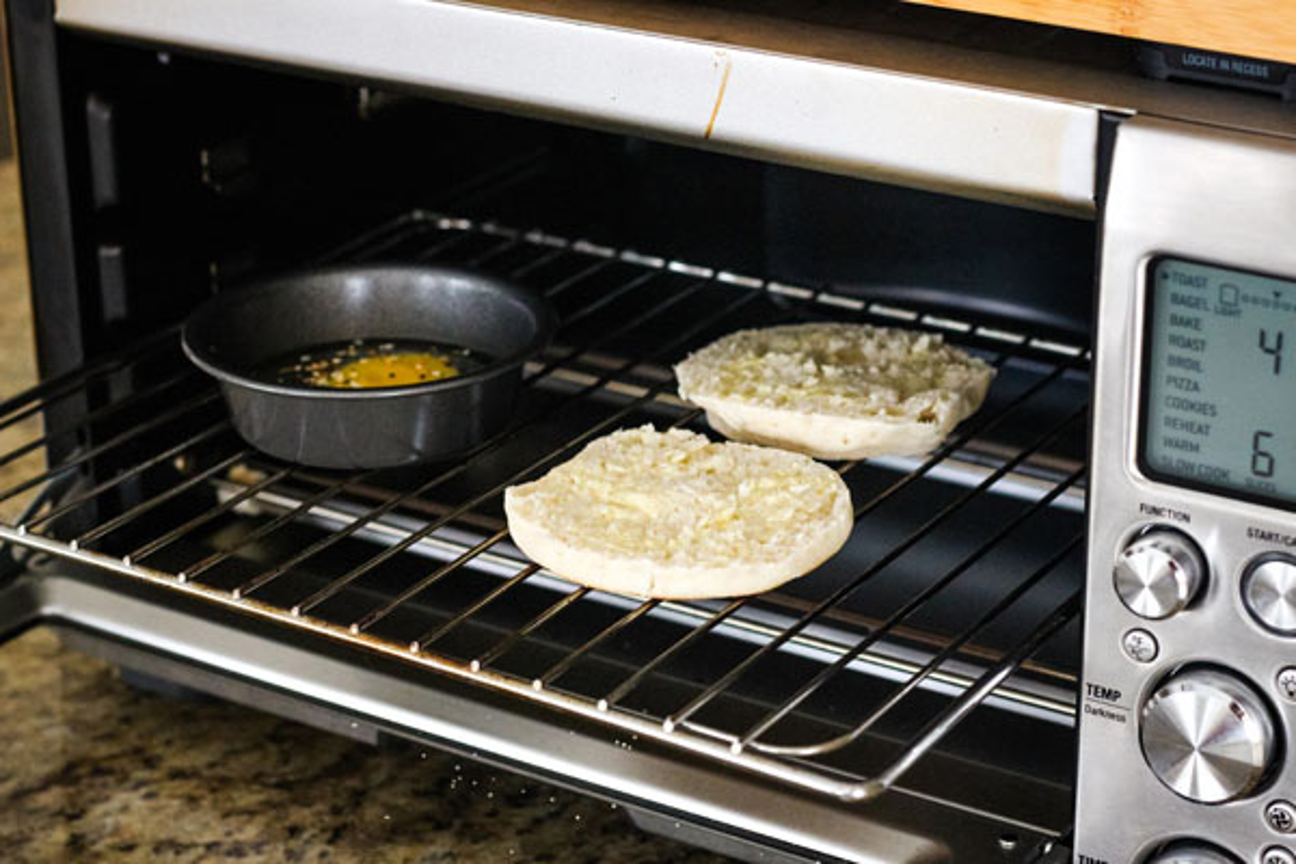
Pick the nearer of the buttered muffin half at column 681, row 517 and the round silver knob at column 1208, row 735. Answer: The round silver knob
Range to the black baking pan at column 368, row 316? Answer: 94.8 cm
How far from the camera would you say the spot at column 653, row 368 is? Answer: 96.0 cm
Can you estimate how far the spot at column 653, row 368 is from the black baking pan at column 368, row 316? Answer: 9.8 cm
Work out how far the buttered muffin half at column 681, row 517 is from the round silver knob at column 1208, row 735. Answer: 17.9 cm
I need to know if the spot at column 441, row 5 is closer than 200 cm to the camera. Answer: Yes
